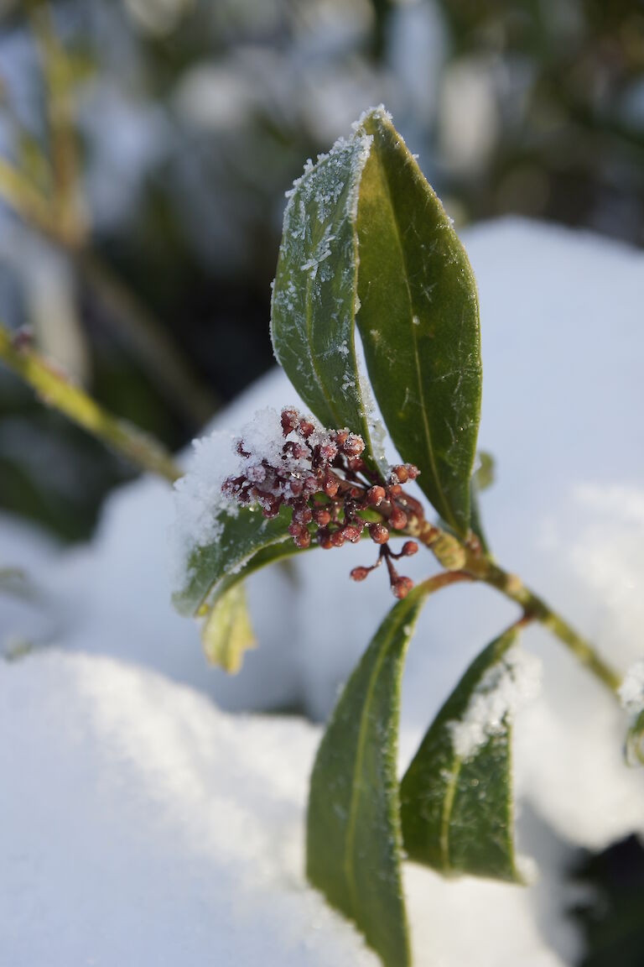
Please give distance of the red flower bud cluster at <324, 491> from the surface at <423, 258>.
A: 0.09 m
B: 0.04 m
B
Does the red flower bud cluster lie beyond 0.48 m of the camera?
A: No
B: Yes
A
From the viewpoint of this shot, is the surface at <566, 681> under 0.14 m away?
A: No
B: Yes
A
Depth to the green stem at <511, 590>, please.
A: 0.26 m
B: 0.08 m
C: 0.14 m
A
